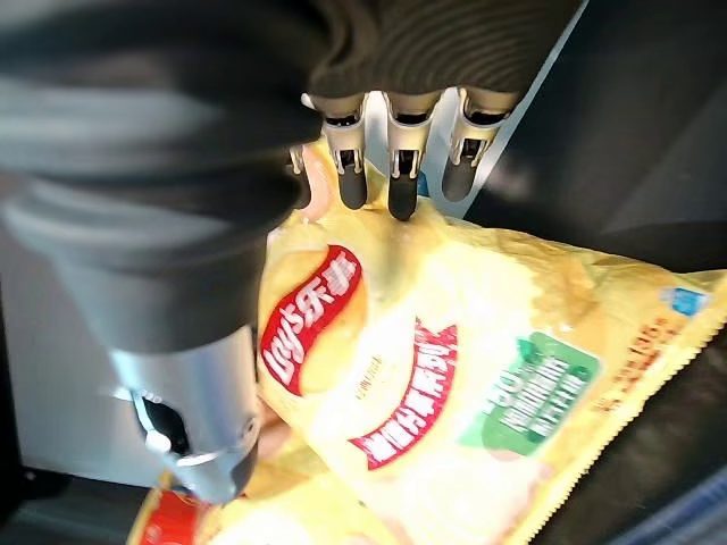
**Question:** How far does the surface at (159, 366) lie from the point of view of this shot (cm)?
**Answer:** 6.9 centimetres

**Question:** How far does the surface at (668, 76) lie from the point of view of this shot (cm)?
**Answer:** 22.2 centimetres

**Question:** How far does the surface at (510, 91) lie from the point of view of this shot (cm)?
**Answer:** 9.1 centimetres

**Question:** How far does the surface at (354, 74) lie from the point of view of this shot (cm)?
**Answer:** 7.8 centimetres

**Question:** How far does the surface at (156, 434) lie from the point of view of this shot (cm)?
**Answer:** 7.7 centimetres

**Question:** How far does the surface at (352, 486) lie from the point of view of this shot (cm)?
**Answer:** 18.5 centimetres

